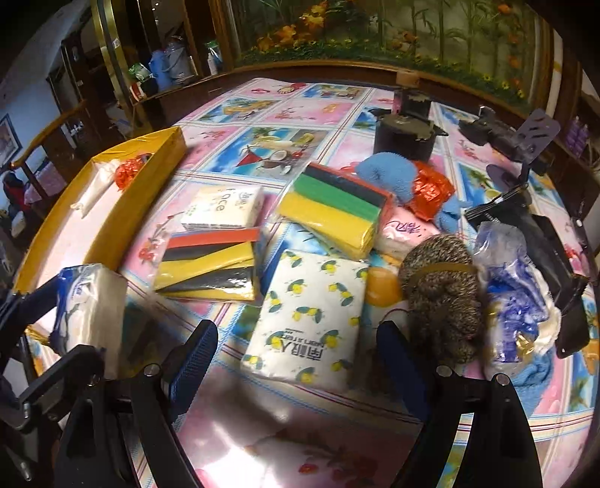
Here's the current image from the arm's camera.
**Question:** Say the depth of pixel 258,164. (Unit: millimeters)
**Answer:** approx. 245 millimeters

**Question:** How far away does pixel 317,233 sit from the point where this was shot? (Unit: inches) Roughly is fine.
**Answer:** approx. 6 inches

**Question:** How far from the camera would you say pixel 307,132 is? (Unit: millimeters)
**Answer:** approx. 281 millimeters

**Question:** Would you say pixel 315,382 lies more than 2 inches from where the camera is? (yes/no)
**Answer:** yes

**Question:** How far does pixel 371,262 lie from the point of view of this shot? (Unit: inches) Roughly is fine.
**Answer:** approx. 6 inches

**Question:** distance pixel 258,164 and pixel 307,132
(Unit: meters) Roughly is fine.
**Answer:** approx. 0.09 meters

